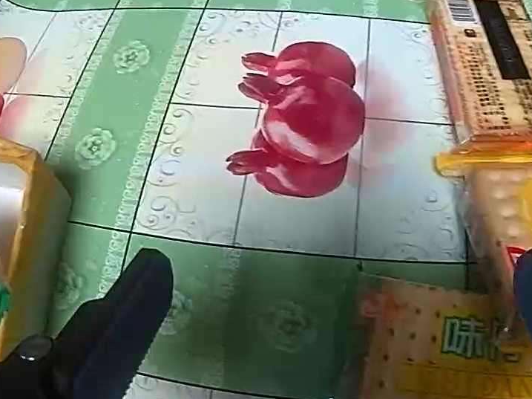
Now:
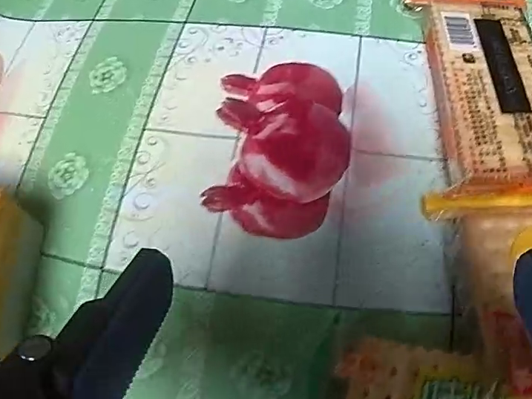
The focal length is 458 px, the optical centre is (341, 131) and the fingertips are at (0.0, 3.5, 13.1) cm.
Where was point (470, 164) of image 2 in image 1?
[475, 122]
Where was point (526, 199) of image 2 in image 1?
[529, 157]
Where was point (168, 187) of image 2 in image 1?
[193, 154]
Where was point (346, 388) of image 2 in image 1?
[372, 328]
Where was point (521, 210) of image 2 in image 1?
[525, 166]
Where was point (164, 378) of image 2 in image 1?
[191, 334]
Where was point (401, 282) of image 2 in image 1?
[417, 231]
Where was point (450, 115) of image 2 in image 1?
[455, 81]
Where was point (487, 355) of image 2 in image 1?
[502, 292]
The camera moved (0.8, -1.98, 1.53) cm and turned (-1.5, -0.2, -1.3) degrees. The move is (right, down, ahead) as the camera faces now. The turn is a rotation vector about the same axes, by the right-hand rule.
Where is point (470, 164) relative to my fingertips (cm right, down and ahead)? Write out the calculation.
Match in image 1: (475, 122)
Lens distortion: small
Without the rotation = (475, 122) rotated by (1.5, 0.2, 1.3) degrees = (477, 113)
Parallax in y = 113 - 164 = -51 px
Pixels from centre = 113 - 131 = -18 px
Depth = (focal length × move down - pixels from centre × move ahead) / parallax = (458 × (-1.98) - (-18) × 1.53) / (-51) = (-906.84 - (-27.54)) / (-51) = -879.3 / (-51) = 17.2 cm
Right of the camera = (x - centre x) × depth / focal length = (470 - 341) × 17.2 / 458 = 4.8 cm
Down from the camera = (y - centre y) × depth / focal length = (164 - 131) × 17.2 / 458 = 1.2 cm
From the fingertips = (right, down, depth) - fingertips = (4.8, 1.2, 17.2) - (0.0, 3.5, 13.1) = (4.8, -2.3, 4.1) cm
Would the fingertips close on that exact spot? no
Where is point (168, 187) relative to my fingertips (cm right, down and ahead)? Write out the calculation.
Match in image 1: (193, 154)
Lens distortion: small
Without the rotation = (193, 154) rotated by (1.5, 0.2, 1.3) degrees = (195, 139)
Parallax in y = 139 - 187 = -48 px
Pixels from centre = 139 - 131 = 8 px
Depth = (focal length × move down - pixels from centre × move ahead) / parallax = (458 × (-1.98) - 8 × 1.53) / (-48) = (-906.84 - 12.24) / (-48) = -919.08 / (-48) = 19.1 cm
Right of the camera ≈ -7.7 cm
Down from the camera ≈ 2.5 cm
From the fingertips = (right, down, depth) - fingertips = (-7.7, 2.5, 19.1) - (0.0, 3.5, 13.1) = (-7.7, -1.0, 6.0) cm
Would the fingertips close on that exact spot? no
